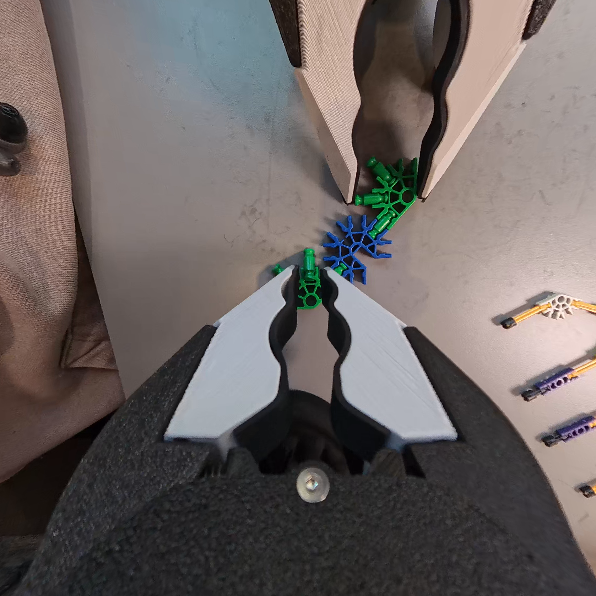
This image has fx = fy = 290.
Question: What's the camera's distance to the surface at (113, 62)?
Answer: 6.0 in

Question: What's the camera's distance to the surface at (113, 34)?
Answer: 5.9 in

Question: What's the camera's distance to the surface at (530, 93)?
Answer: 5.5 in

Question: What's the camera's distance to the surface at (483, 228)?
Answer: 6.1 in

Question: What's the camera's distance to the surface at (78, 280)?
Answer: 7.1 in

